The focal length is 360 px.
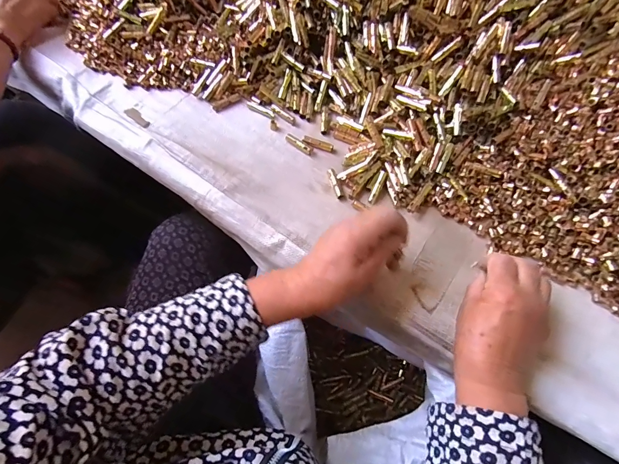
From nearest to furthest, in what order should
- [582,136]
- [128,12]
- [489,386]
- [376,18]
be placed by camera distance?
[489,386], [582,136], [376,18], [128,12]

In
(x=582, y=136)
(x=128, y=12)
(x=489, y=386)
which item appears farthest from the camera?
(x=128, y=12)

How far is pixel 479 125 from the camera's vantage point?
0.41m

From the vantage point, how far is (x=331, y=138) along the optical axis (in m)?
0.45

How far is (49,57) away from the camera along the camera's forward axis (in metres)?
0.50

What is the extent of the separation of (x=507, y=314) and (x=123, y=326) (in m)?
0.32

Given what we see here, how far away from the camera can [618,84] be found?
1.220ft

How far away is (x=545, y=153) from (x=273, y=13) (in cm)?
37.8

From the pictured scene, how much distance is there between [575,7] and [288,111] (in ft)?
1.14

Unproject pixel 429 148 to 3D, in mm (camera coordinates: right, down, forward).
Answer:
(137, -96, 408)

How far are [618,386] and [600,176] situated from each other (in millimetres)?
204

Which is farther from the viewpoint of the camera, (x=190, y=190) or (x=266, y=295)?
(x=190, y=190)

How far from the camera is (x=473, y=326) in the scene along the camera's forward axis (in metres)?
0.31

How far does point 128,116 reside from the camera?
18.09 inches

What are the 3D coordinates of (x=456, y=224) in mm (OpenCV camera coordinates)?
(164, -9, 395)

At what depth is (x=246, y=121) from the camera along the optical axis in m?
0.46

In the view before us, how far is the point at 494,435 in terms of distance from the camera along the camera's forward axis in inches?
10.71

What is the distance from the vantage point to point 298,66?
18.31 inches

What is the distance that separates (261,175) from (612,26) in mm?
420

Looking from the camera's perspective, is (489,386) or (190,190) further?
(190,190)

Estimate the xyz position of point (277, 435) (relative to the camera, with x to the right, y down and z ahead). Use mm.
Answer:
(-31, 202, 354)

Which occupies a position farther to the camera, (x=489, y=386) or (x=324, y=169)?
(x=324, y=169)

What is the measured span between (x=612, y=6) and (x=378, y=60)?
0.830 feet
